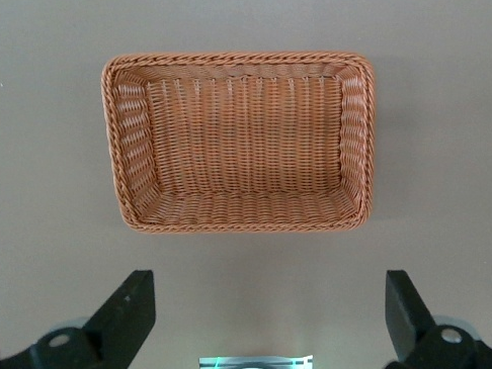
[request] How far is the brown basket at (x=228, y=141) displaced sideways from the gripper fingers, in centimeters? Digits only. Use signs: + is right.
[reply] -8.7
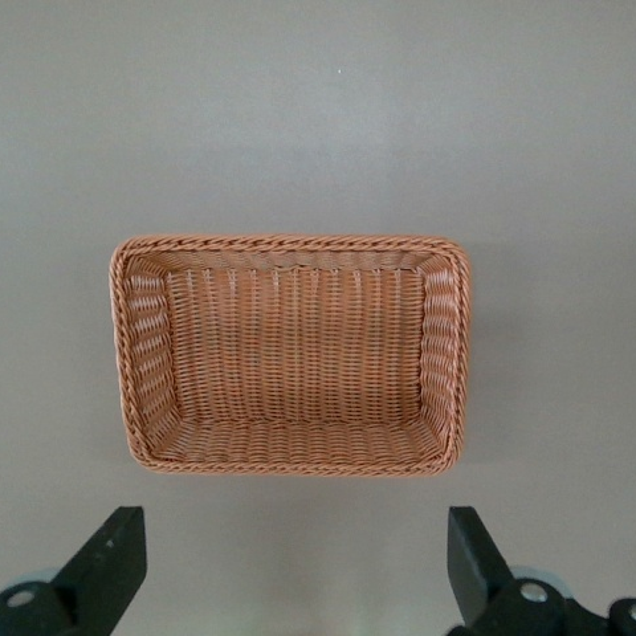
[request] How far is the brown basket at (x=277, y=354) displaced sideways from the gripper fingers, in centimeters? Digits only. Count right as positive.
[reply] -4.7
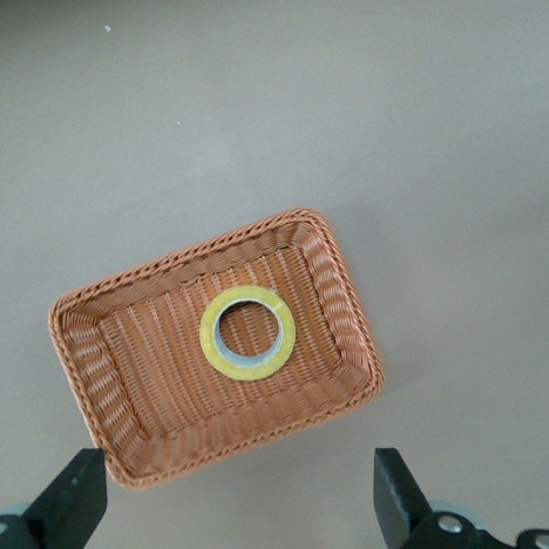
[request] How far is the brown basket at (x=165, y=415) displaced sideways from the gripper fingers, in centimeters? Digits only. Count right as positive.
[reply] -12.2
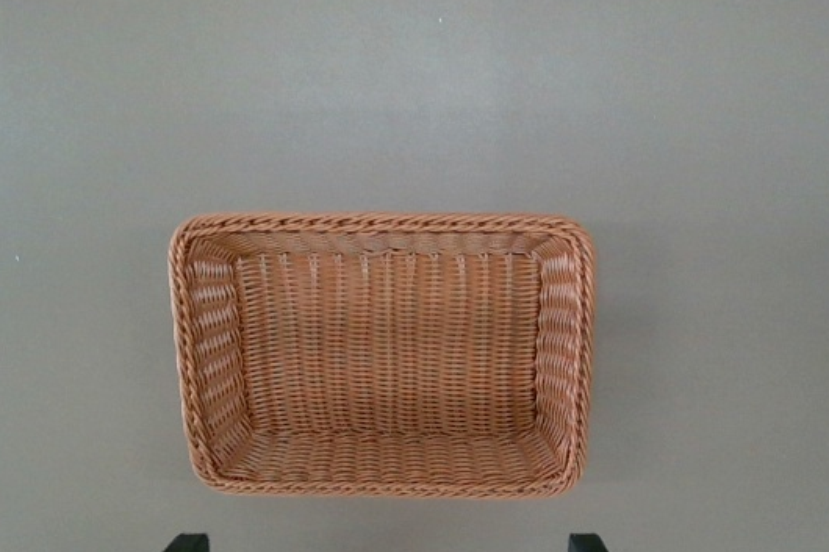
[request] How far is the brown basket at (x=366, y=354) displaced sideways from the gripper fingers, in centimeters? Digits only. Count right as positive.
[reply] -4.7
